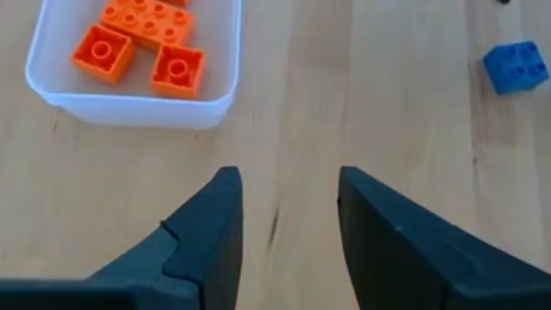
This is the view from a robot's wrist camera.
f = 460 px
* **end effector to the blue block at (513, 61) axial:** 24 cm
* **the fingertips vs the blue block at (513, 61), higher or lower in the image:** lower
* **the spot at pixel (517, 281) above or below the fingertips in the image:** below
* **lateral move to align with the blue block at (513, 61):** right: 19 cm
